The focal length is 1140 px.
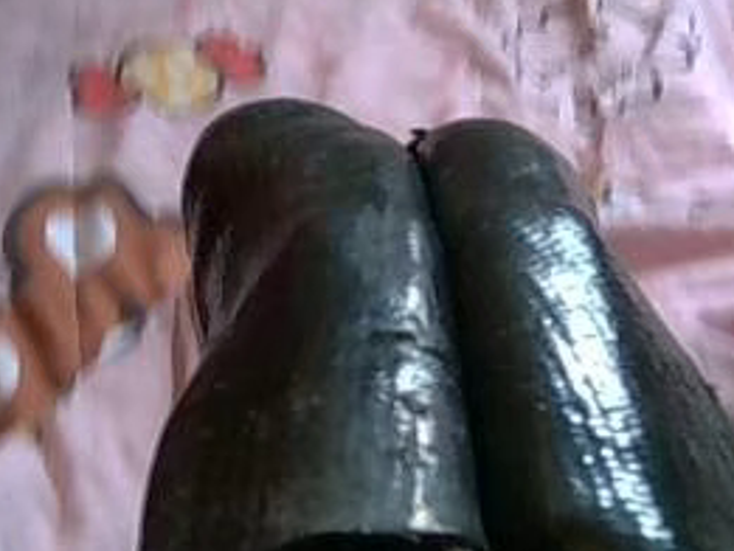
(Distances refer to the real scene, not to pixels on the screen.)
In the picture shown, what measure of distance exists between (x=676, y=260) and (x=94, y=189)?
0.280 m

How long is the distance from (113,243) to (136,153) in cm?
6.9

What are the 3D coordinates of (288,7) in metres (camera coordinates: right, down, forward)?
(-0.051, -0.170, 0.698)

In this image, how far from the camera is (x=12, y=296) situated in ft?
1.657

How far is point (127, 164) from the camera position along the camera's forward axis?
0.572 m

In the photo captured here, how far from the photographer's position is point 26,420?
456mm

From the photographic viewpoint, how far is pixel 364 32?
27.04 inches

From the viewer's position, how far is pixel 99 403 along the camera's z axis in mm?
435

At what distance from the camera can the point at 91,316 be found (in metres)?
0.497

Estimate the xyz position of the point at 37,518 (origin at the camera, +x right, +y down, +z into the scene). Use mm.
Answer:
(-110, 80, 382)

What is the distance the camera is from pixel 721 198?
0.521 meters

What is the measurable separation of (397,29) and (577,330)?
2.116ft

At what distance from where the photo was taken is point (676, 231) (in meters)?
0.494

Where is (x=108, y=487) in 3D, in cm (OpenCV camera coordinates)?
(-9.1, 7.3, 40.0)

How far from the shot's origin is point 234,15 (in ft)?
2.234
